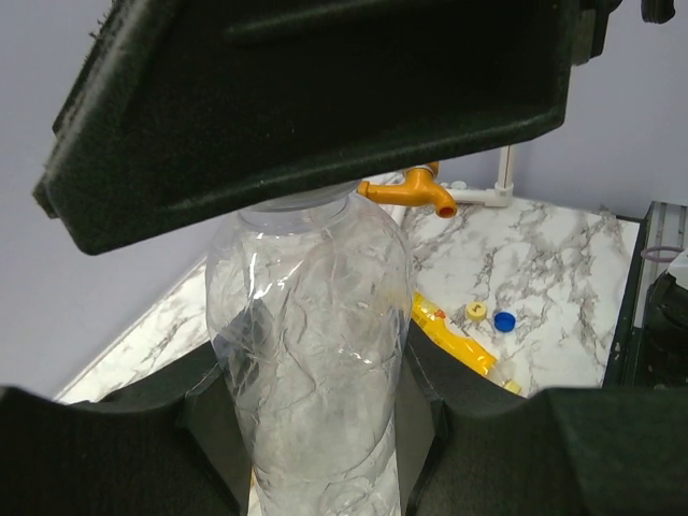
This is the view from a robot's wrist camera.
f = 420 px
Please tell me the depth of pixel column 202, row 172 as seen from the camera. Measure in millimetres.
about 65 mm

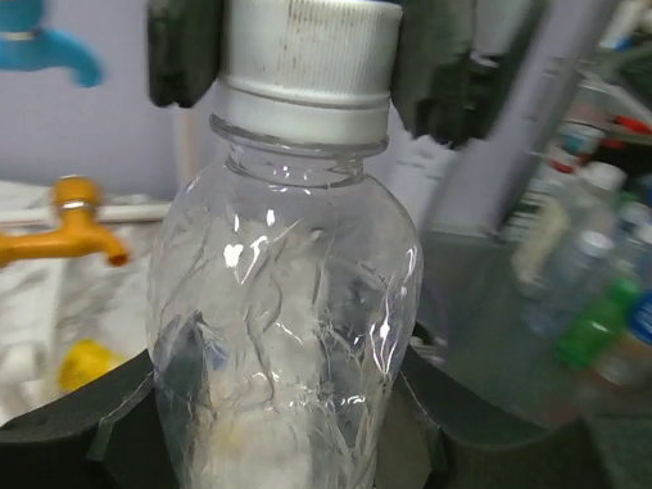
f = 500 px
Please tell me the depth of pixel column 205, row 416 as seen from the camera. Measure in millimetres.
about 86 mm

